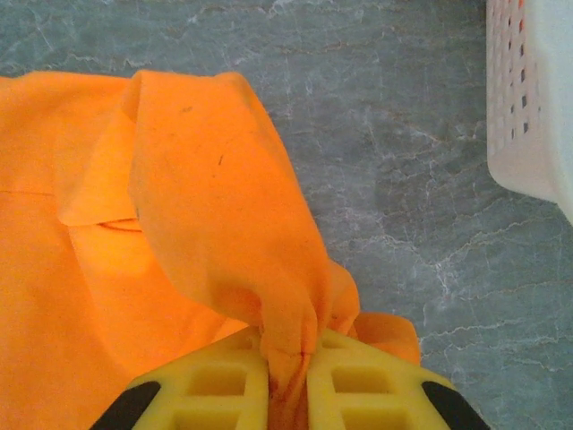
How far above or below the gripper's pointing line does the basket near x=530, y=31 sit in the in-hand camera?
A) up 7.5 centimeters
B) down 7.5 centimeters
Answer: A
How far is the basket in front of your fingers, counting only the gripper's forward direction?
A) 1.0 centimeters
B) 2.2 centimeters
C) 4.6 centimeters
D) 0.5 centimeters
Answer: C
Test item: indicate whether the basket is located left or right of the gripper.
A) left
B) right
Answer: B
